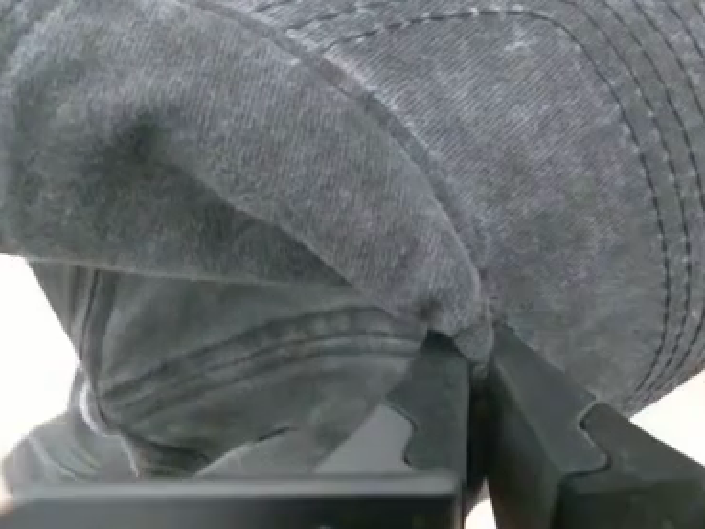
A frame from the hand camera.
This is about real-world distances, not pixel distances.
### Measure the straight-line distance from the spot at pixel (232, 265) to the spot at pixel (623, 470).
roughly 3.2 inches

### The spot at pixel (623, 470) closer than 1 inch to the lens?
no

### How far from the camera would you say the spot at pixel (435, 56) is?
roughly 4.1 inches

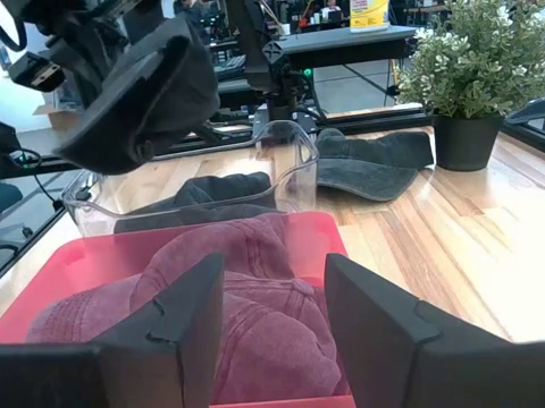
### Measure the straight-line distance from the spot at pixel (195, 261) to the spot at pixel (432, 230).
roughly 10.7 inches

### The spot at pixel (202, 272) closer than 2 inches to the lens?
no

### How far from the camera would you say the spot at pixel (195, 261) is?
roughly 9.8 inches

